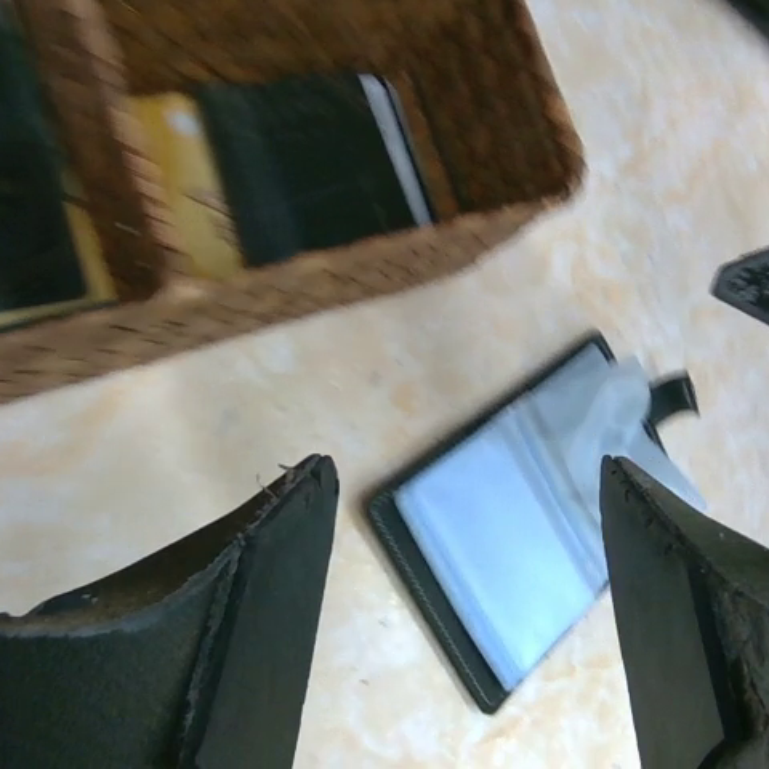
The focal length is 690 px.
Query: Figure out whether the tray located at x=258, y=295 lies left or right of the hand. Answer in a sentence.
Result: Relative to my fingers, the tray located at x=258, y=295 is on my left.
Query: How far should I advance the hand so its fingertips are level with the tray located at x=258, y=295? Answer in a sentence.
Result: The forward distance from the fingertips along the tool axis to the tray located at x=258, y=295 is 0.07 metres.
